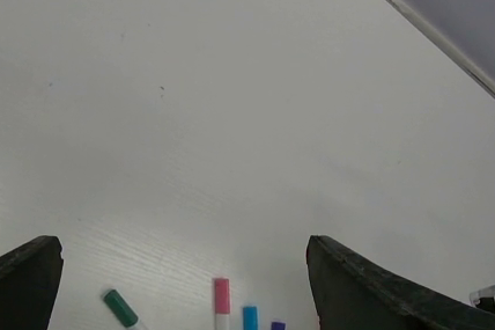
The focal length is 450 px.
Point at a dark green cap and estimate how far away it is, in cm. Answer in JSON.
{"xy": [117, 303], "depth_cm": 34.9}
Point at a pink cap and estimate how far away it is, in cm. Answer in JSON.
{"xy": [222, 298], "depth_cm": 39.8}
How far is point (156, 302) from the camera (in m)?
0.372
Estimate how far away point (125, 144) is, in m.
0.371
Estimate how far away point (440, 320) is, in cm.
7.7
